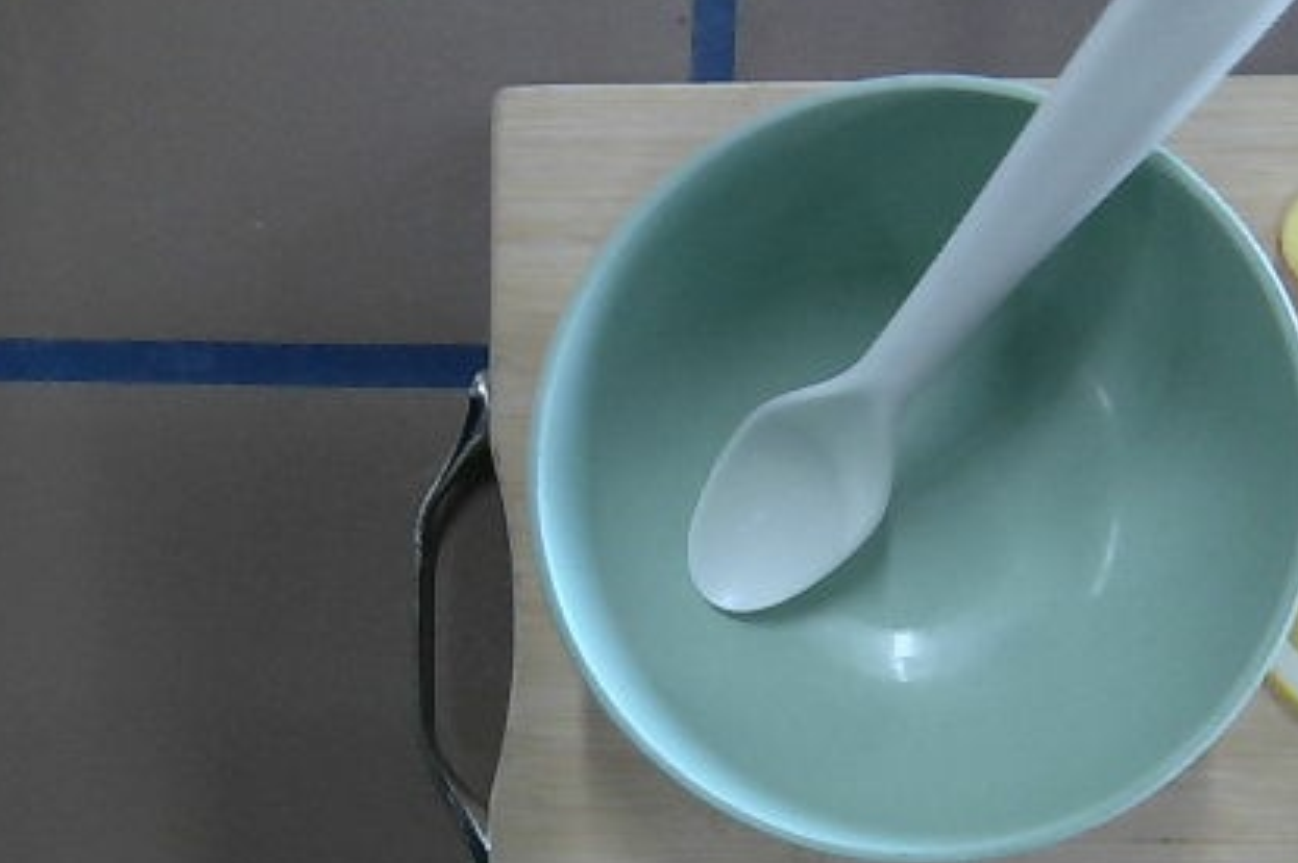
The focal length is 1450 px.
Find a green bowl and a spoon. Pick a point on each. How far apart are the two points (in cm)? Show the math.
Green bowl: pixel (1071, 595), depth ≈ 29.0 cm
Spoon: pixel (802, 483), depth ≈ 28.7 cm
Gap in the image plane ≈ 5.8 cm
Depth gap = 29.0 - 28.7 = 0.3 cm
Total distance = √(gap in the image plane² + depth gap²) = √(5.8² + 0.3²) = 5.8 cm
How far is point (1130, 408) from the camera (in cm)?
28.1
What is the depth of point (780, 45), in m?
0.333
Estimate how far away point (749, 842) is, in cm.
32.7
